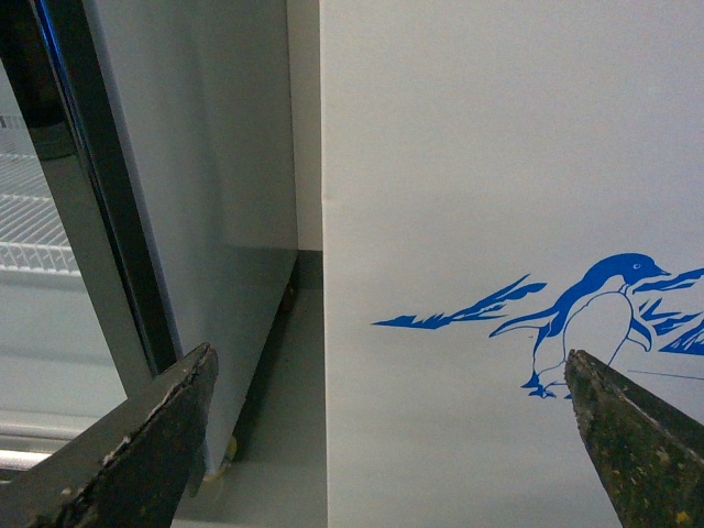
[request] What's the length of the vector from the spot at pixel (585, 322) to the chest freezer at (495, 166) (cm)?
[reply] 13.5 centimetres.
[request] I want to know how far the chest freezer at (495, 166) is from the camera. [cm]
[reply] 24.2 centimetres.
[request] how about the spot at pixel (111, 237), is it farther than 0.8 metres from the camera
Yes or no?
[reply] No.
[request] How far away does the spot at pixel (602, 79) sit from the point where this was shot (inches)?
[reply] 8.4 inches.
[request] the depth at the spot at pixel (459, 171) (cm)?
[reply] 24.4 centimetres.
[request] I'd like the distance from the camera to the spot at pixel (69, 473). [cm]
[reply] 6.2 centimetres.
